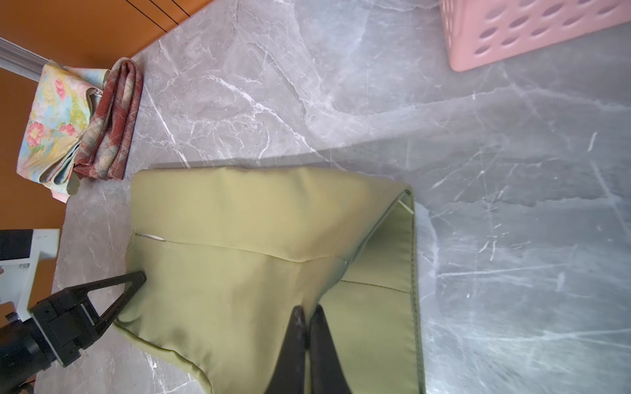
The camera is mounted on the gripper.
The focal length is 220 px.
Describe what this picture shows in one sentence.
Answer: Two dark robot grippers are at an olive-green cloth on a grey marbled surface, with folded patterned fabrics at the upper left and a pink perforated container at the upper right.
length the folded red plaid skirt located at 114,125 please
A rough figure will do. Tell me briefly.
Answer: Around 0.21 m long.
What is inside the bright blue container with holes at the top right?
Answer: The container is pink, not blue.
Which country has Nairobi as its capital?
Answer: Kenya
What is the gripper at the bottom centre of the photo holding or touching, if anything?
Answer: It is touching an olive-green piece of fabric.
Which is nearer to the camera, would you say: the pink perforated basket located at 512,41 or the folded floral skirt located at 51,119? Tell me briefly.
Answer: The closer one is the pink perforated basket.
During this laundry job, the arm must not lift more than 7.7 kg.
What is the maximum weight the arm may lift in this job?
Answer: 7.7 kg
